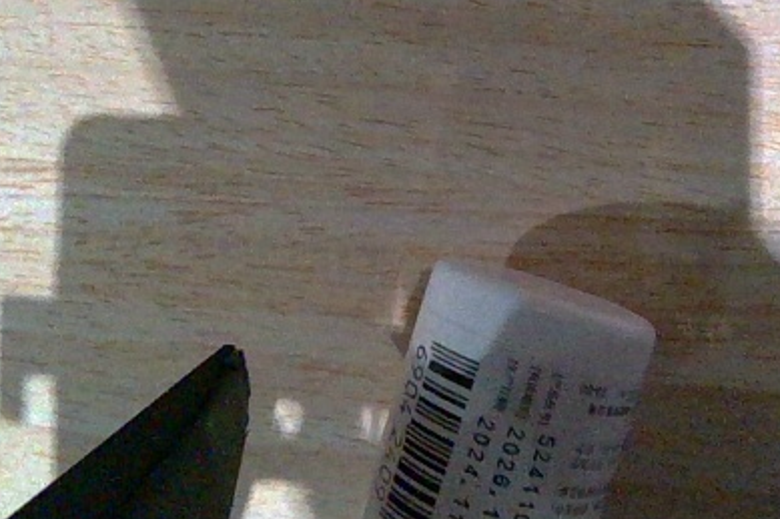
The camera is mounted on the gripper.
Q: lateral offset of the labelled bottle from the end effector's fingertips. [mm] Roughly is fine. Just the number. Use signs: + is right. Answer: -6
